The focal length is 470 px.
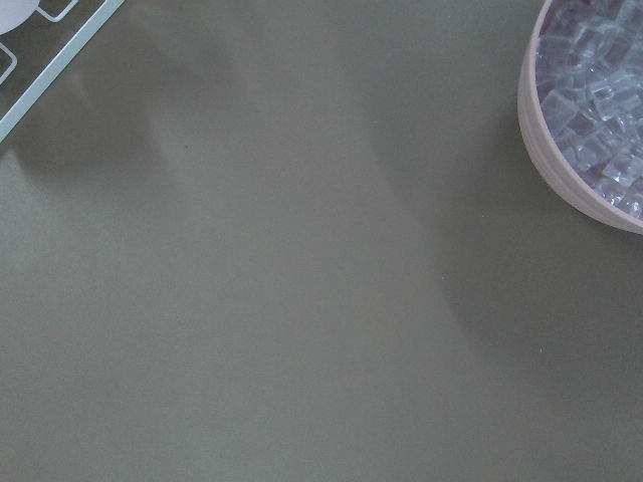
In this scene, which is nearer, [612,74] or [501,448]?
[612,74]

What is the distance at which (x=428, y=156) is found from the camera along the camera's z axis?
14.71 inches

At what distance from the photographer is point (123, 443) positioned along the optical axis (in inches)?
14.12

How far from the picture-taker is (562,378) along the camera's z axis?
1.155 feet

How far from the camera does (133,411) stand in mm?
361

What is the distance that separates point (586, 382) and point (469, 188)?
0.171 meters

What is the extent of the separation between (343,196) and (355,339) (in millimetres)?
113

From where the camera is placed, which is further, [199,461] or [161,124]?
[161,124]

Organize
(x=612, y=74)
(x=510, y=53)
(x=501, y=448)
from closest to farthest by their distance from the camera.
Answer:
(x=612, y=74) → (x=501, y=448) → (x=510, y=53)

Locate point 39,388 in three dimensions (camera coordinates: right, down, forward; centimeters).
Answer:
(-22.1, 11.3, 36.5)

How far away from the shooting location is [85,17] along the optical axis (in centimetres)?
39.2

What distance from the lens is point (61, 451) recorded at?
36.0cm

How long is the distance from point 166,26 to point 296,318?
0.876 ft

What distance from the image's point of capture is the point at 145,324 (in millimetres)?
368

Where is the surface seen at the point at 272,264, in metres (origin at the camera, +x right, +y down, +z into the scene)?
(-0.039, 0.017, 0.369)

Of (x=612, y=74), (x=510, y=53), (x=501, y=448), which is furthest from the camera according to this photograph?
(x=510, y=53)

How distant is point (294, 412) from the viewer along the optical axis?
0.357m

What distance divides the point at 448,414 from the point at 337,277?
13.3 centimetres

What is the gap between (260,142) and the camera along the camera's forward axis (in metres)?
0.380

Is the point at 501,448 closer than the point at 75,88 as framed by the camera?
Yes

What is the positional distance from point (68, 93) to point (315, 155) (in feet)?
0.701

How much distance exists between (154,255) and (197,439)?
146 mm

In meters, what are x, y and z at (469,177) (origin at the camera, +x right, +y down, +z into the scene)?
(0.117, -0.053, 0.371)
